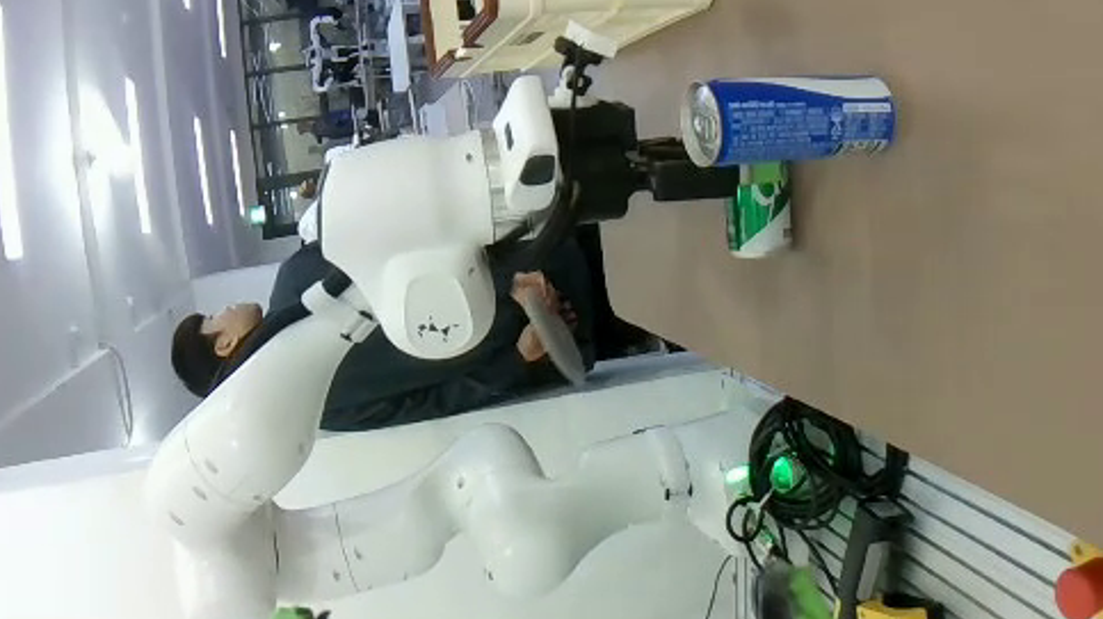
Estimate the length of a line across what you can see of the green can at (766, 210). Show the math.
True span ≈ 5.1 cm
Edge pixels: (727, 210), (791, 210)
Span in pixels = 791 - 727 = 64 px
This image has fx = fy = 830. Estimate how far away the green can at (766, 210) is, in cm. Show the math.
Distance = focal length · true span / span in pixels = 830 · 5.1 / 64 = 66.1 cm
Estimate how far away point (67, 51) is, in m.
3.38
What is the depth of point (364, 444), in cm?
175.9
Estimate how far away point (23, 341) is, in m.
2.82
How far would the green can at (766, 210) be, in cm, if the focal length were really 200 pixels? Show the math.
Distance = focal length · true span / span in pixels = 200 · 5.1 / 64 = 15.9 cm
